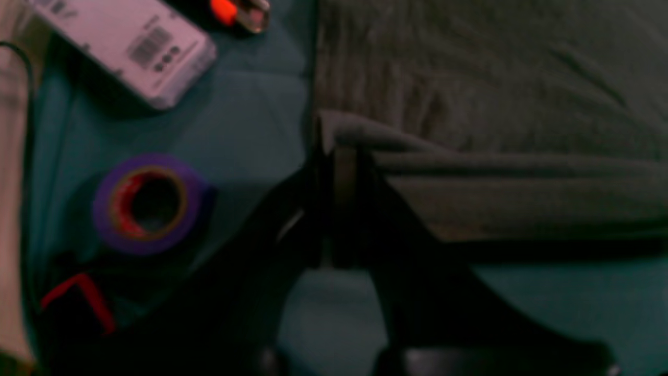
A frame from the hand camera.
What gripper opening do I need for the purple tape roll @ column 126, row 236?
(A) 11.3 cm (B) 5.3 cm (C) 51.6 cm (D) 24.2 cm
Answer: B
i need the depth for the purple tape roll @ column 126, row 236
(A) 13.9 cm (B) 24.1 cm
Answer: A
